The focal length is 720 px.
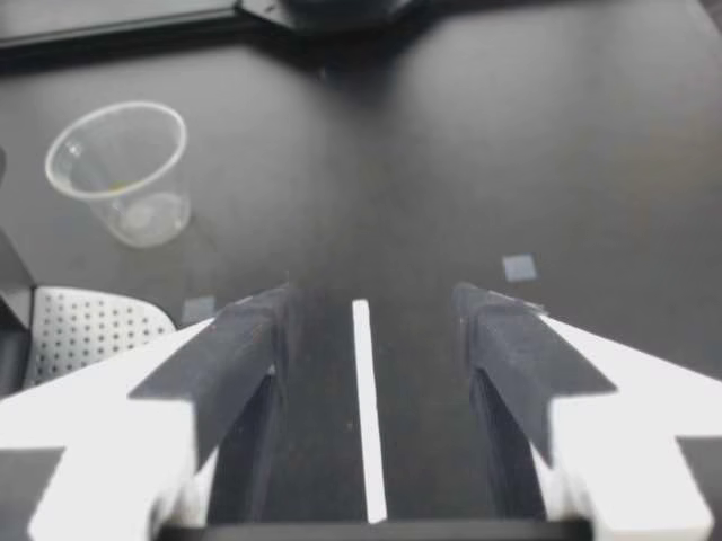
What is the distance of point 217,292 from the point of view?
473 millimetres

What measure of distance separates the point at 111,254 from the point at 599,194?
34.2cm

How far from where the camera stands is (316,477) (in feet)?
1.27

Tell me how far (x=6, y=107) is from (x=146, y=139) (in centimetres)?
19.9

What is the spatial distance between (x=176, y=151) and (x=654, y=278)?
1.083 feet

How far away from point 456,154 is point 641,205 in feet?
0.45

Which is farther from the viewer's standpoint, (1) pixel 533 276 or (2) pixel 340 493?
(1) pixel 533 276

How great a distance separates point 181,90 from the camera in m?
0.61

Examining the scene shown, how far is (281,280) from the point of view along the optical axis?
47.5 cm

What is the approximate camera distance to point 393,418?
40.5 centimetres

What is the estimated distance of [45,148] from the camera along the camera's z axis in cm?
58.2

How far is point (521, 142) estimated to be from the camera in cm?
53.5

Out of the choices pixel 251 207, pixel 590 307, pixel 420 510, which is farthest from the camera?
pixel 251 207

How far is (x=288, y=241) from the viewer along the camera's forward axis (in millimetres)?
495

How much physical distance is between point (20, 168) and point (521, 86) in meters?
0.40

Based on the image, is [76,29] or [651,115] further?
[76,29]

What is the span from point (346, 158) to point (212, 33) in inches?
8.66

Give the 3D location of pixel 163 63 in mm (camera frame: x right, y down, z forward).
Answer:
(-195, -181, 638)

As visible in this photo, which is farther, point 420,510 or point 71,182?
point 71,182

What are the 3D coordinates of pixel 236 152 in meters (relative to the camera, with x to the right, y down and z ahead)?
(-0.114, -0.089, 0.557)

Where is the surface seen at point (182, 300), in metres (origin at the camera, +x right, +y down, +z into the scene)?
(-0.132, 0.022, 0.472)

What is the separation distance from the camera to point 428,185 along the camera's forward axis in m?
0.52

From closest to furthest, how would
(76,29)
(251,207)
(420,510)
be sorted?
1. (420,510)
2. (251,207)
3. (76,29)
